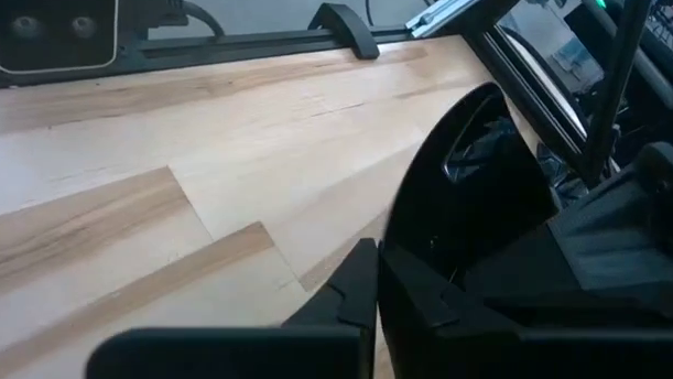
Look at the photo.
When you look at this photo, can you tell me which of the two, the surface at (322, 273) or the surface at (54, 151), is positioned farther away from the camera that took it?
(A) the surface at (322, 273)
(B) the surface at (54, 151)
A
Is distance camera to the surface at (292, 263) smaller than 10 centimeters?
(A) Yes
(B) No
B
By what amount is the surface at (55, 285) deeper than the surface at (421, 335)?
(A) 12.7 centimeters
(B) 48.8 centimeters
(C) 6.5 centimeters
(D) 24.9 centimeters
C
